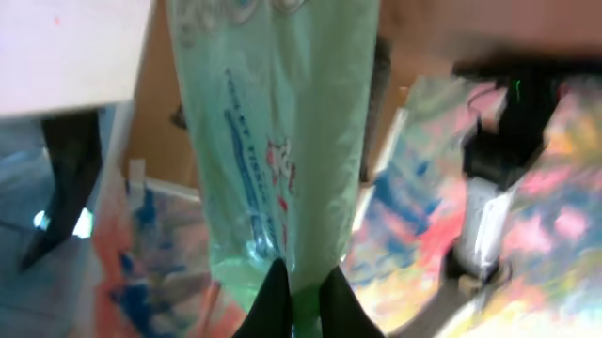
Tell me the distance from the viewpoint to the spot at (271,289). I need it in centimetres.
7.1 centimetres
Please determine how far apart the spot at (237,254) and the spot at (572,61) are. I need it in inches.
17.3 inches
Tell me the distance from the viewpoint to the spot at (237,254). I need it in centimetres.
12.0 centimetres
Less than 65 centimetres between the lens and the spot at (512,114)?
yes
